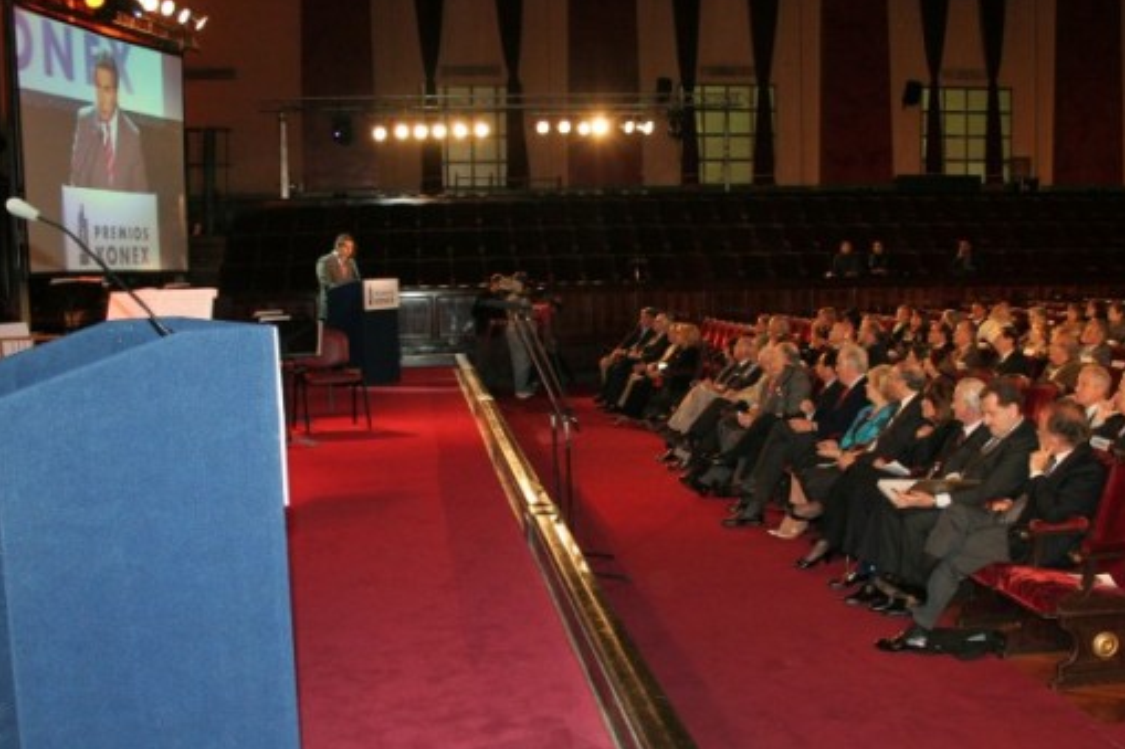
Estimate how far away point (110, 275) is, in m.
1.938
